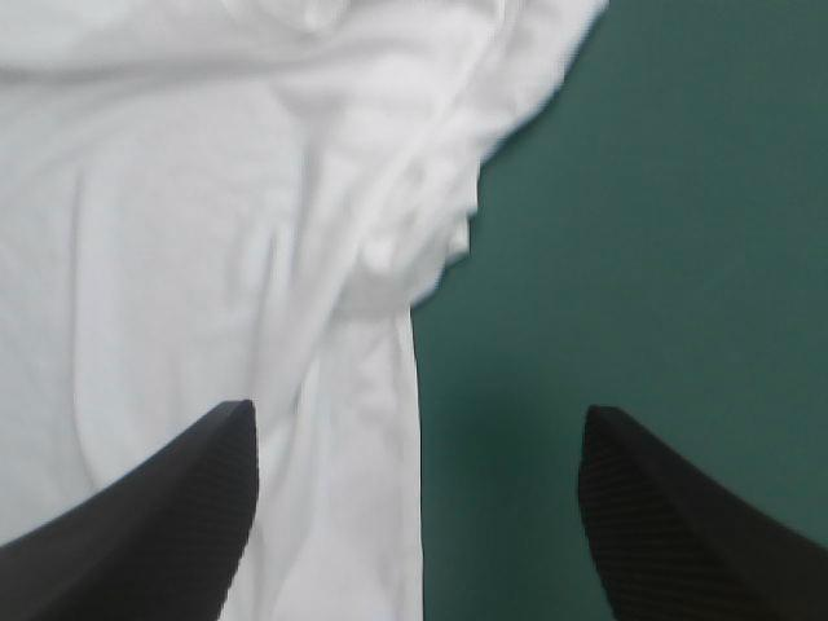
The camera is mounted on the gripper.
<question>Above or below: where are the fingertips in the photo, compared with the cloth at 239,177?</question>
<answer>below</answer>
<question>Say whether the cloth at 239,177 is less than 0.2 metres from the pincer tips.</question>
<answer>nope</answer>
